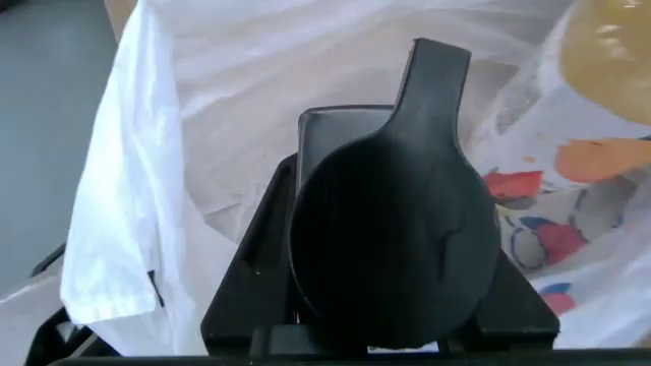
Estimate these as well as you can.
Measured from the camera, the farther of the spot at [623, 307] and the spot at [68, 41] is the spot at [68, 41].
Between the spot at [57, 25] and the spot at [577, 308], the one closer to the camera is the spot at [577, 308].
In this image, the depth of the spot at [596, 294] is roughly 0.16 m.
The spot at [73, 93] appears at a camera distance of 0.90 m.
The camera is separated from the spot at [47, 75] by 0.92 m.
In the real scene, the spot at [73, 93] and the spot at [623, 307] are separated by 1.15 m, point to point.
